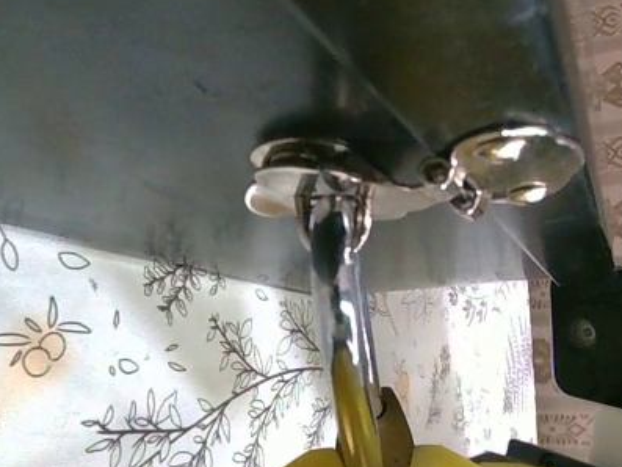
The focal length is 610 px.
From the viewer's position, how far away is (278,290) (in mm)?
172

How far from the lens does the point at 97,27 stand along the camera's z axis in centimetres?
5.0

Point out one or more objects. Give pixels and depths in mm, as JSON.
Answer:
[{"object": "metal hasp", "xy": [409, 171], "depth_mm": 77}]

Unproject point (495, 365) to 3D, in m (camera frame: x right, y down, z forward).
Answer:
(0.130, 0.093, 0.415)

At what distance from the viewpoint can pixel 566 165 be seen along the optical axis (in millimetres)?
70

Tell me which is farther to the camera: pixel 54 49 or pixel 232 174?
pixel 232 174

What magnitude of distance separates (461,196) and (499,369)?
1.255ft

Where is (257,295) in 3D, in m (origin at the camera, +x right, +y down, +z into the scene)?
(-0.014, 0.017, 0.164)

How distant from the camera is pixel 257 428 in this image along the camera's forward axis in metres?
0.158

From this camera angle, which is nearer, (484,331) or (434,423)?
(434,423)

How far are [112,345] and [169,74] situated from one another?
0.252ft

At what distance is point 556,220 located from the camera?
108mm

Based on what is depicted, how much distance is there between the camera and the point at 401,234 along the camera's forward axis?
0.120 meters

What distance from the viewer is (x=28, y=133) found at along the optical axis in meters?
0.068

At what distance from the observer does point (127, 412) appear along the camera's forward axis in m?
0.121

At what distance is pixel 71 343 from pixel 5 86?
6.4 centimetres

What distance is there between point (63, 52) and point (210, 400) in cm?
10.4

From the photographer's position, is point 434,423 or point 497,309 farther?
point 497,309
